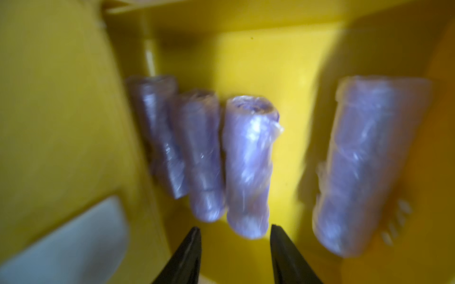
<question>I want to know the distance between the gripper fingertips and the lavender-purple roll at (383,104). Use millimetres. Reply in plain English.</question>
<answer>100 millimetres, roughly.</answer>
<question>Lateral shift needed to align the end effector with the lavender roll at (252,130)? Use millimetres. Reply in plain English.</question>
<answer>Best guess: 10 millimetres right.</answer>
<question>How far ahead along the tool axis is the lavender roll at (252,130) from the TCP? Use millimetres. Reply in plain English.</question>
<answer>About 17 millimetres along the axis.</answer>
<question>Which way in the onboard image, up or down, gets the tool pointing at the lavender roll at (252,130)? Reply in plain English.</question>
<answer>Go up to aim at the lavender roll at (252,130).</answer>
